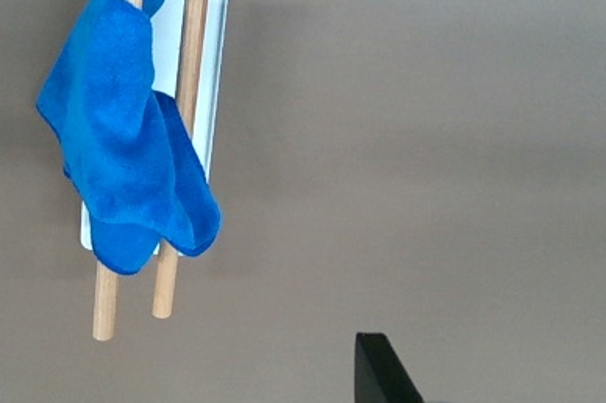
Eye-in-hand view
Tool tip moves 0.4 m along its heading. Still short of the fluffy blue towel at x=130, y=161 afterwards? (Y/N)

N.

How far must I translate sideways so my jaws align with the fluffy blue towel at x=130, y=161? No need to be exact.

0.04 m to the left.

